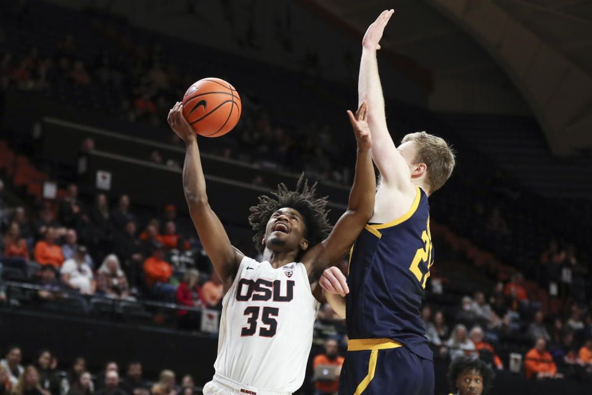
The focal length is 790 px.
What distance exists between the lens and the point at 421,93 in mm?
26656

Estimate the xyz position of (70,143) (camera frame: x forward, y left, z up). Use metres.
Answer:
(13.90, 3.94, 0.94)

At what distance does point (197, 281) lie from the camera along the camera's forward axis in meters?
11.8

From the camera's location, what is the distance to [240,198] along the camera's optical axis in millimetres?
15219

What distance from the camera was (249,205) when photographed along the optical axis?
1532cm

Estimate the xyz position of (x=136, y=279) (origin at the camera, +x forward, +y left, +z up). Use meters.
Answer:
(11.70, 2.35, -1.20)

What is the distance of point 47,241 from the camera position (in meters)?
10.9

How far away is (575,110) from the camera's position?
79.4 ft

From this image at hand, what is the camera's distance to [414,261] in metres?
4.16

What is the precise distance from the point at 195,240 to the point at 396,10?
38.4 feet

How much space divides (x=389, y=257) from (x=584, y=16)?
690 inches

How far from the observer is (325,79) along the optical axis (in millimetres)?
24562

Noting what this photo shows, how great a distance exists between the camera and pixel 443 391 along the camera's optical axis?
1218cm

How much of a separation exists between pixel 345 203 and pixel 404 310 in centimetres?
1252

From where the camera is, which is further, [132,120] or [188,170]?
[132,120]

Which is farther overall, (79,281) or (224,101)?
(79,281)

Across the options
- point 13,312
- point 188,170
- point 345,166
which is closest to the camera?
point 188,170

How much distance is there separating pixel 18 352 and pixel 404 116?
17.4m

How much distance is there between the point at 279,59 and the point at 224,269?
19728 mm

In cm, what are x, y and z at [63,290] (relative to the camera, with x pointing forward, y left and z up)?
(1015, 297, -119)

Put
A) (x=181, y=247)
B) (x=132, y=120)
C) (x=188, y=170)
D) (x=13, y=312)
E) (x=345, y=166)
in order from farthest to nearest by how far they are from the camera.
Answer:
(x=345, y=166) → (x=132, y=120) → (x=181, y=247) → (x=13, y=312) → (x=188, y=170)

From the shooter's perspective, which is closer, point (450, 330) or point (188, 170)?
point (188, 170)

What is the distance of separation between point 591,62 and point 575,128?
2.40 m
